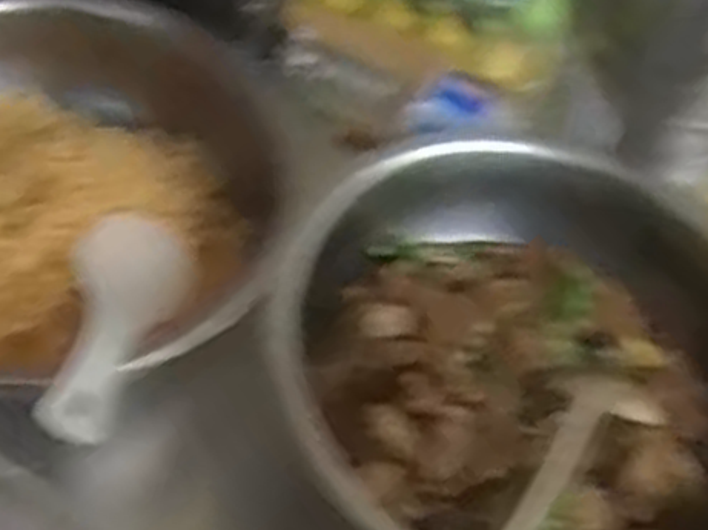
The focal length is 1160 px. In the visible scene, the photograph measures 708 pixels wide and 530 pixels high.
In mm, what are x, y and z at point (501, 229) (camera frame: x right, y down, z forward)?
(104, -26, 835)

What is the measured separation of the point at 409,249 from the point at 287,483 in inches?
7.12

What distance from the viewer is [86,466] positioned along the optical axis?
2.568ft

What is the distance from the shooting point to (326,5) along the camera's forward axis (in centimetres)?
104.8

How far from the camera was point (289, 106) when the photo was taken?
36.71 inches

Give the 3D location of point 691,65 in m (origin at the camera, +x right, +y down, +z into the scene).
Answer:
(0.258, -0.154, 0.906)

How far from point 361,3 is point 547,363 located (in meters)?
0.45

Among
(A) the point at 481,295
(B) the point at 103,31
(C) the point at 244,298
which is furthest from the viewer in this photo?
(B) the point at 103,31

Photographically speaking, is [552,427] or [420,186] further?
[420,186]

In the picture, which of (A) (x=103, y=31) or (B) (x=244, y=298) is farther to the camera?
(A) (x=103, y=31)

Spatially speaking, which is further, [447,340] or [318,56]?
[318,56]

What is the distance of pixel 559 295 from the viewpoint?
775 millimetres

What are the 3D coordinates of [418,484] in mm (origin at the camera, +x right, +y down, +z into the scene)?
(37, 127, 688)

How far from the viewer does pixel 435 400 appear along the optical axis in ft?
2.29

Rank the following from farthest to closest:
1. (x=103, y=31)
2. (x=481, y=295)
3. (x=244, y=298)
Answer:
(x=103, y=31) > (x=481, y=295) > (x=244, y=298)

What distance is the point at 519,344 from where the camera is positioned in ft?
2.47

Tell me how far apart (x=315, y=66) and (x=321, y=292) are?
0.21 meters

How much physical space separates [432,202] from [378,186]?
48 millimetres

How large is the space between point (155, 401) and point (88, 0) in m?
0.30

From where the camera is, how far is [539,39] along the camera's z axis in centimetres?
94.4

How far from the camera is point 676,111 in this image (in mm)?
922

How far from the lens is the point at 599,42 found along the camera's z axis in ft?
3.35

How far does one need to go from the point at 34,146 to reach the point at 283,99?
0.801 ft
